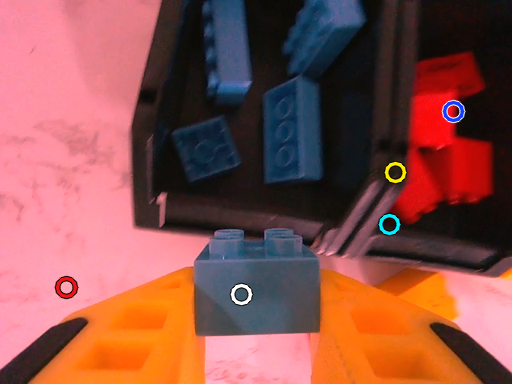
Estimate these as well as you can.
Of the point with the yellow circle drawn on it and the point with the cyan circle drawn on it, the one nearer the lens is the point with the yellow circle drawn on it.
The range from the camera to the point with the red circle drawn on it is 7 inches.
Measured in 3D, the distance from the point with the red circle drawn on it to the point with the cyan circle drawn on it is 8 inches.
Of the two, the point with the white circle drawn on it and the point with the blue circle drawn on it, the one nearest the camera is the point with the white circle drawn on it.
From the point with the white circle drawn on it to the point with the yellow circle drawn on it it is 4 inches.
